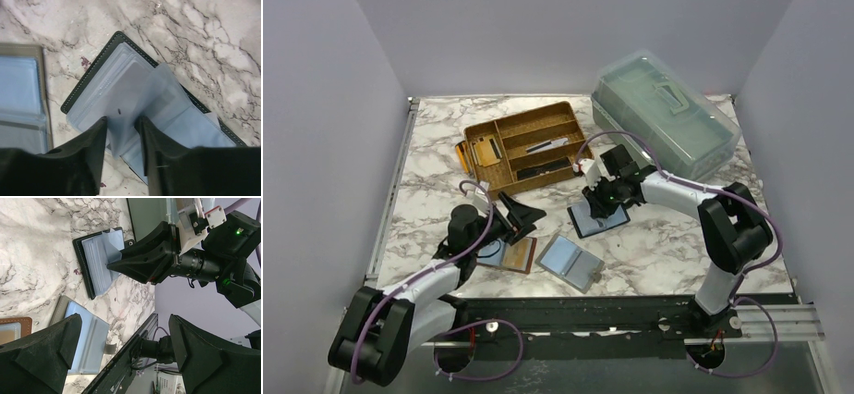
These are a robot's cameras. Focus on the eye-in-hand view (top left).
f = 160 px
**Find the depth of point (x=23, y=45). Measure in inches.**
approximately 6.5 inches

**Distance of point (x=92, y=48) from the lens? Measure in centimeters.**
approximately 15.8 centimeters

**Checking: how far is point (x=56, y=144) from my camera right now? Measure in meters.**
approximately 0.197 meters

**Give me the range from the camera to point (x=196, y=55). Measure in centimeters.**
approximately 14.4 centimeters

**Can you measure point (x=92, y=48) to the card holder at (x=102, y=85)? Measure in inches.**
approximately 1.7 inches

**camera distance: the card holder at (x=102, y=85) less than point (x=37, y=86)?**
yes

